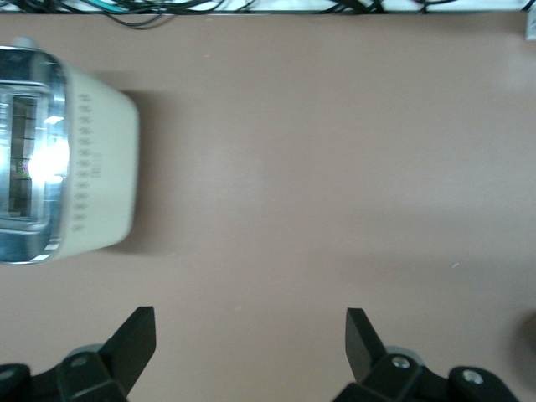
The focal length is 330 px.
* **distance from fingertips to the toaster seen at (59, 160):** 32 cm
